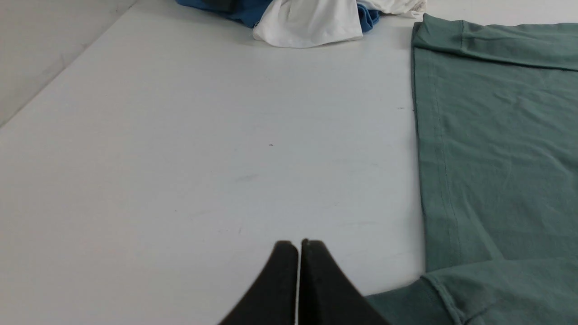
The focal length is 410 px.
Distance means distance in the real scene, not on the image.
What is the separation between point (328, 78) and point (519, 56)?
23.6cm

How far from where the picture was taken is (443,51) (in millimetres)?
510

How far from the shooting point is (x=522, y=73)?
465 millimetres

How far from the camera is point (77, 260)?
278 millimetres

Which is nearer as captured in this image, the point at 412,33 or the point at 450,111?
the point at 450,111

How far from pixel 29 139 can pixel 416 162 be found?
35.9 cm

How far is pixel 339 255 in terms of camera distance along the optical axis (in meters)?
0.28

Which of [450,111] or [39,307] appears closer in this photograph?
[39,307]

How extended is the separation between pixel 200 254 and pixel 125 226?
0.07 meters

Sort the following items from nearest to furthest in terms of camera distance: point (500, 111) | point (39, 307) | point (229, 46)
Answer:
point (39, 307) < point (500, 111) < point (229, 46)

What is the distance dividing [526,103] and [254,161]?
284 millimetres

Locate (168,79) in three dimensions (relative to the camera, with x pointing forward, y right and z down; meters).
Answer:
(0.477, -0.142, -0.103)

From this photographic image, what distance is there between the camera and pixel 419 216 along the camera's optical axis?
30.5cm

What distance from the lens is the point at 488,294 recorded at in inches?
9.48

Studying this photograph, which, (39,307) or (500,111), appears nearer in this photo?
(39,307)

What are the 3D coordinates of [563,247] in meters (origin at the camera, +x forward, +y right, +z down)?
(0.279, 0.186, 0.054)

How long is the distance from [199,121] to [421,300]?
268mm

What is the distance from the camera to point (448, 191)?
323 millimetres

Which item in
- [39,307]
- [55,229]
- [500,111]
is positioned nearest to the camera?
[39,307]

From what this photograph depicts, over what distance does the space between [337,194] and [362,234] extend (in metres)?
0.04

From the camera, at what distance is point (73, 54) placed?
0.54 meters

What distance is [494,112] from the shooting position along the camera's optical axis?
0.41m

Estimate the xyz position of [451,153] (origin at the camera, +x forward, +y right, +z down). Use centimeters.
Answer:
(36.0, 14.1, -1.2)
